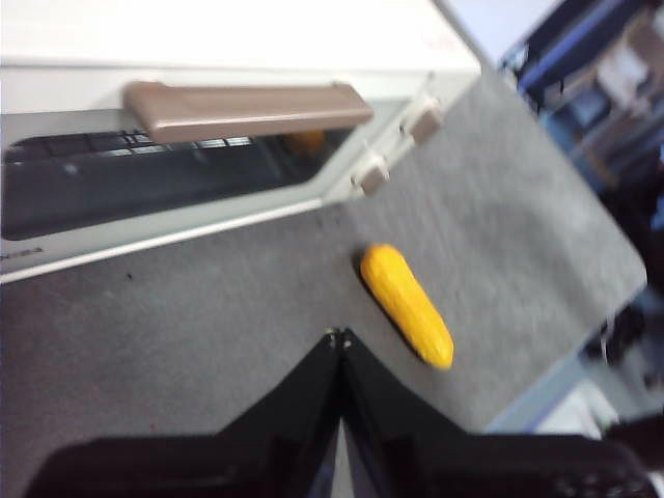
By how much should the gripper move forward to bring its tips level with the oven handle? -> 125 mm
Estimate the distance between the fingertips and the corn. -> 330 mm
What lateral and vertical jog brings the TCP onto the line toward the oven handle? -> Left: 43 mm, then up: 56 mm
